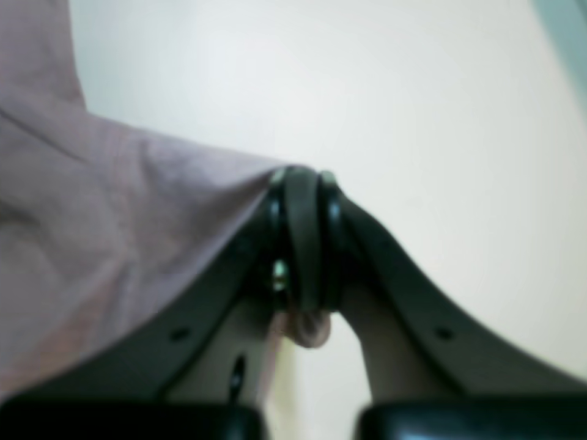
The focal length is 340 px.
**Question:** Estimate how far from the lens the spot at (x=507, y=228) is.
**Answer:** 27.2 centimeters

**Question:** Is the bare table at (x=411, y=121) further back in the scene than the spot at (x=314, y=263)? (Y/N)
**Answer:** Y

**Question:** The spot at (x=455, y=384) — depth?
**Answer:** 4.6 centimeters

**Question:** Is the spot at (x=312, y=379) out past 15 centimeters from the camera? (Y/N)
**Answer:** Y

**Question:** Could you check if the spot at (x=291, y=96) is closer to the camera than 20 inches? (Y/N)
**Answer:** Y

